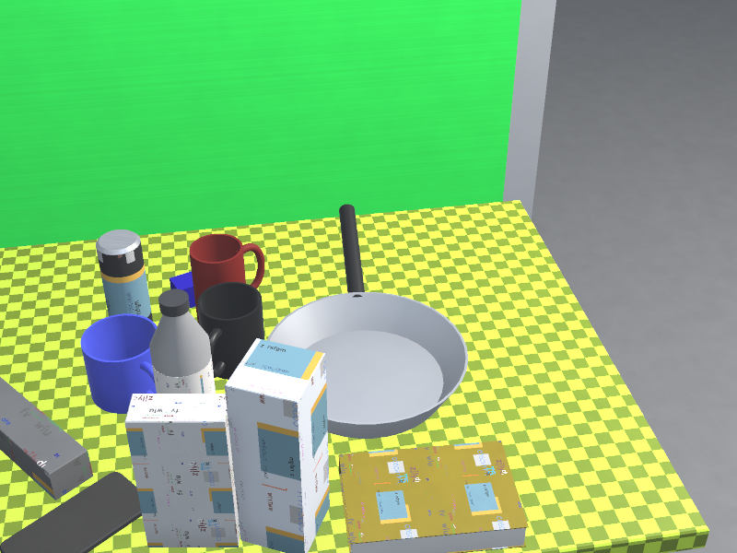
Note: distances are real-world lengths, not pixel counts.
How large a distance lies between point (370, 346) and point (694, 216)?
1855 millimetres

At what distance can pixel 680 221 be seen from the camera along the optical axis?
2.83 meters

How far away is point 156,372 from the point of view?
41.57 inches

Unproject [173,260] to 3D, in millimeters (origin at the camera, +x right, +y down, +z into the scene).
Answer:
(-273, -23, 1420)

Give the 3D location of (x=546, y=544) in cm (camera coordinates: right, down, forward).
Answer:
(17.9, 26.8, 101.7)

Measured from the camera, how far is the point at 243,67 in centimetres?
146.8

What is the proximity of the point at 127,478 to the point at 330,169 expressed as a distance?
0.66m

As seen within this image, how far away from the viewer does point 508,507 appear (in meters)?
1.02

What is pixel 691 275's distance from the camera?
2624 millimetres

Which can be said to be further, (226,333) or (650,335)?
(650,335)

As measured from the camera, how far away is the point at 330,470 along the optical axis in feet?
3.60

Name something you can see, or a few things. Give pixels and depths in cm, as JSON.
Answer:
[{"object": "book", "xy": [431, 500], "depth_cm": 102.5}, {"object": "box", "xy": [279, 444], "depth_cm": 91.9}]

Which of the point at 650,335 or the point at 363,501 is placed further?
the point at 650,335

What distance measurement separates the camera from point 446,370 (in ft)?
3.99

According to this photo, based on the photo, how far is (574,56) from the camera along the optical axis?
375.2 centimetres

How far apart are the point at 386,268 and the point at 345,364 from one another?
21.5cm

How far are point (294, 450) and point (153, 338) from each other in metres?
0.22

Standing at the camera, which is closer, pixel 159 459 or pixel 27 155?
pixel 159 459
